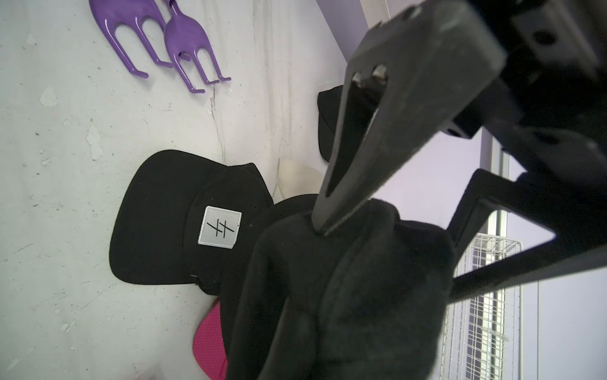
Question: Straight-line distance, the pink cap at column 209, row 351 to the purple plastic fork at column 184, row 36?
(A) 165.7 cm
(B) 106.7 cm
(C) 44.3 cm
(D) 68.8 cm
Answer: C

